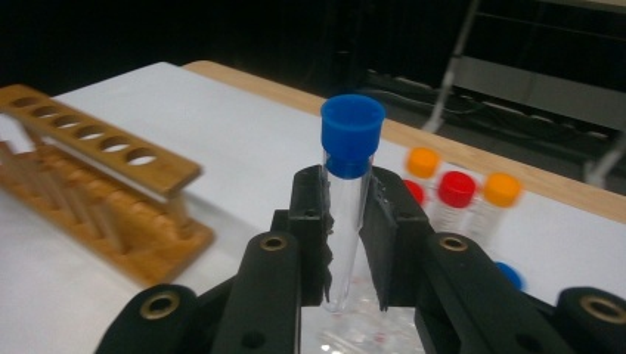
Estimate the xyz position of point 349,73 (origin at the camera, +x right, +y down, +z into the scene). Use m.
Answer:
(0.191, -0.540, 1.672)

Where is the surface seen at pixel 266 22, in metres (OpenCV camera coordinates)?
(-0.216, -0.721, 1.500)

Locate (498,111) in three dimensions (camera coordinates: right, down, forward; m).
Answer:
(1.131, -0.397, 1.943)

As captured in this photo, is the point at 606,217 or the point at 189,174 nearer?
the point at 189,174

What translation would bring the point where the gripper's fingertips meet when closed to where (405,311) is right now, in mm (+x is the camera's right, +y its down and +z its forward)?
(42, 68, 63)

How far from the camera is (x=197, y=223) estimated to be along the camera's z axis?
28.5 centimetres

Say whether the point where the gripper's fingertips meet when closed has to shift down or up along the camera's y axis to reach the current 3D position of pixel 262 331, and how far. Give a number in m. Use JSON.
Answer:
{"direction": "down", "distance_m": 0.016}

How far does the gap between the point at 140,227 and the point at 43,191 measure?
0.088 metres

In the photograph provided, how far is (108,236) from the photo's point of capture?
0.791 feet

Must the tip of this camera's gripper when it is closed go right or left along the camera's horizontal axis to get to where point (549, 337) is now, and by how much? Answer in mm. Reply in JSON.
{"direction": "right", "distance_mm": 24}

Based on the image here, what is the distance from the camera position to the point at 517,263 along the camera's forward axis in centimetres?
29.2

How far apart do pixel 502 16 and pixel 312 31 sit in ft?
3.112

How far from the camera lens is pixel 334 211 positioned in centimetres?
8.2

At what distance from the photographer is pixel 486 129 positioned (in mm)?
1774

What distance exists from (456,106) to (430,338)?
6.775 feet

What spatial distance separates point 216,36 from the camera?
1.570 metres

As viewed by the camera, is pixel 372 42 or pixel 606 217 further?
pixel 372 42

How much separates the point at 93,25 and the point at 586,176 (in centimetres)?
205.4

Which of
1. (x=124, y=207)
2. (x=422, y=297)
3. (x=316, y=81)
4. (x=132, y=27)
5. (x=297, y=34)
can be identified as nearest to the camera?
(x=422, y=297)

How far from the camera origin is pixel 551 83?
1.388 m

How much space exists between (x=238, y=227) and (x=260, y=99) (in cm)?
27.1

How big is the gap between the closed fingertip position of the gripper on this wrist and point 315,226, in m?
0.040

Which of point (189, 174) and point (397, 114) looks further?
point (397, 114)

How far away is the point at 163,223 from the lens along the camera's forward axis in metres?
0.281

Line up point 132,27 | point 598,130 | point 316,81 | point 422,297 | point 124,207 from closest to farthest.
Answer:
point 422,297, point 124,207, point 132,27, point 316,81, point 598,130

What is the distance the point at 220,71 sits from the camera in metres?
0.638

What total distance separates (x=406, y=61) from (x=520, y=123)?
0.772 meters
